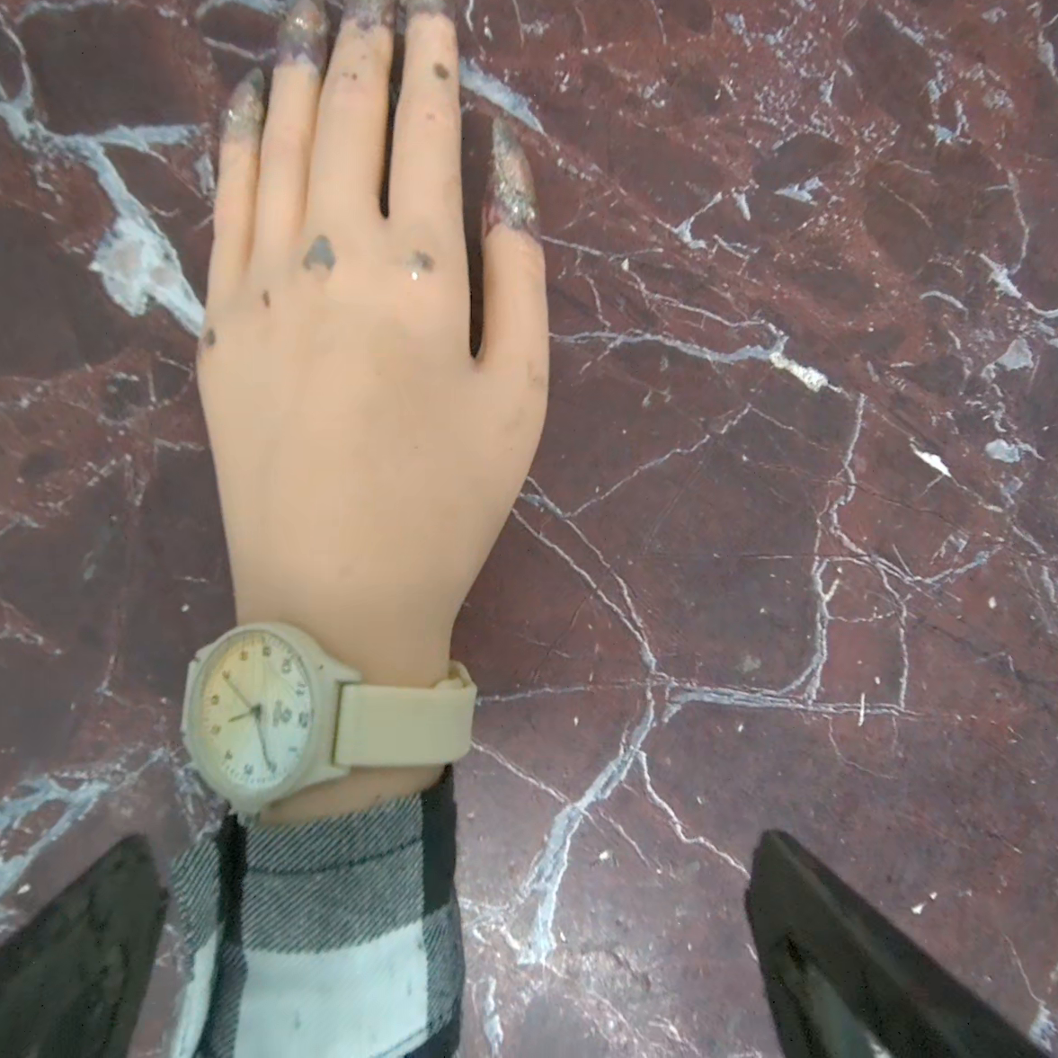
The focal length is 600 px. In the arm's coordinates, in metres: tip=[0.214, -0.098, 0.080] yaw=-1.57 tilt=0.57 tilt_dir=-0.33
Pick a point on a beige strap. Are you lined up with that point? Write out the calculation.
Beige strap: at (396, 726)
Spot straight below the gripper: (421, 793)
Offset right in the picture ≈ -0.006 m
Offset up in the picture ≈ 0.014 m
Picture right, in the arm's axes = (cos(yaw), sin(yaw)) = (cos(-1.57), sin(-1.57)) = (0.001, -1.000)
Picture up, in the arm's axes = (-sin(yaw), cos(yaw)) = (1.000, 0.001)
Move = offset right * picture right + offset up * picture up = -0.006 * (0.001, -1.000) + 0.014 * (1.000, 0.001) = (0.014, 0.006) m
Target = tip + move = (0.214, -0.098) + (0.014, 0.006) = (0.228, -0.092) m
Distance to move = sqrt(0.014^2 + 0.006^2) = 0.015 m
Lined up (within 0.02 m)? 0.015 < 0.02, so yes
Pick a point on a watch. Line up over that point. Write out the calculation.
Watch: at (288, 718)
Spot straight below the gripper: (421, 793)
Offset right in the picture ≈ -0.026 m
Offset up in the picture ≈ 0.017 m
Picture right, in the arm's axes = (cos(yaw), sin(yaw)) = (cos(-1.57), sin(-1.57)) = (0.001, -1.000)
Picture up, in the arm's axes = (-sin(yaw), cos(yaw)) = (1.000, 0.001)
Move = offset right * picture right + offset up * picture up = -0.026 * (0.001, -1.000) + 0.017 * (1.000, 0.001) = (0.017, 0.026) m
Target = tip + move = (0.214, -0.098) + (0.017, 0.026) = (0.231, -0.072) m
Distance to move = sqrt(0.017^2 + 0.026^2) = 0.031 m
Lined up already (within 0.02 m)? 0.031 >= 0.02, so no
